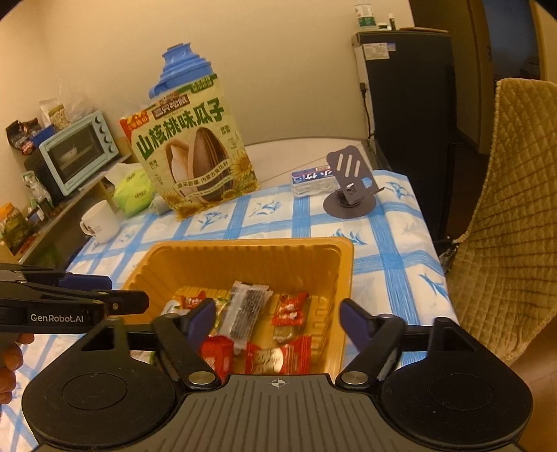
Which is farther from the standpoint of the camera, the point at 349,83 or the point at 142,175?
the point at 349,83

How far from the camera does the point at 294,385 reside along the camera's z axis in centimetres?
5.5

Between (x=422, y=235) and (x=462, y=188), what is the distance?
1720 mm

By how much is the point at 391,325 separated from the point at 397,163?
2.742 ft

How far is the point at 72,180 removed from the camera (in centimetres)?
93.9

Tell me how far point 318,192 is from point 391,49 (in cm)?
53.8

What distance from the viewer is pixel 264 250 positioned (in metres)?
0.286

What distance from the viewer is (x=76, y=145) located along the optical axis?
0.964 m

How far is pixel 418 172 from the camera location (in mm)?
778

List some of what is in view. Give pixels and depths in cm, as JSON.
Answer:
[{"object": "snacks", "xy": [245, 309], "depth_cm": 27.6}]

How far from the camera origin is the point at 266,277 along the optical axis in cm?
30.4

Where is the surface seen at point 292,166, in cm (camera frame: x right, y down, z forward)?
(3.3, -17.0, 58.1)

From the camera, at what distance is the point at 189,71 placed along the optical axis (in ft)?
1.446

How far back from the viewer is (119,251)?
500 millimetres

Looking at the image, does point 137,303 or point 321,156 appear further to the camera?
point 321,156

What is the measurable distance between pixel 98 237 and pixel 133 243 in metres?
0.139

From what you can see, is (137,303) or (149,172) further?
(149,172)

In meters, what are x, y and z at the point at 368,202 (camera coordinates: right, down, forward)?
(0.148, -0.063, 0.407)
